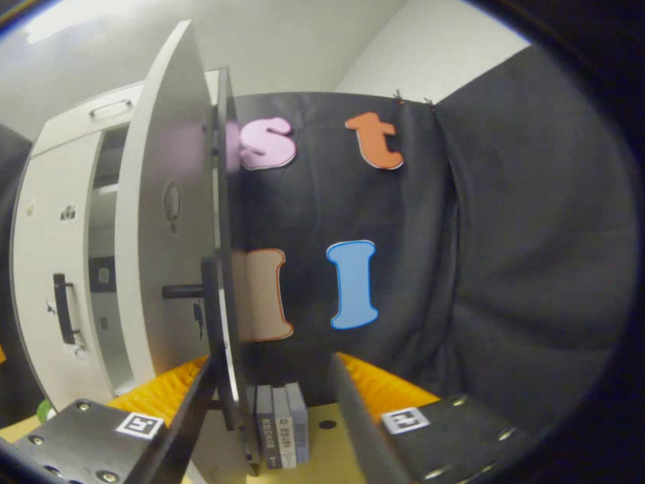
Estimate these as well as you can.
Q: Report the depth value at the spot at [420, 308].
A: about 70.6 centimeters
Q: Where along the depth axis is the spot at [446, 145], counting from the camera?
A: about 80.1 centimeters
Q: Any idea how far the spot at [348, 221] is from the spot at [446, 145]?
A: about 54.9 centimeters
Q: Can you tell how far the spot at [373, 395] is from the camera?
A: about 9.7 centimeters
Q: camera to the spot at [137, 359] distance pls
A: about 8.7 centimeters
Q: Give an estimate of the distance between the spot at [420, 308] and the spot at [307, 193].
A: about 51.3 centimeters
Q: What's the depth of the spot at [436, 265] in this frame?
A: about 73.1 centimeters
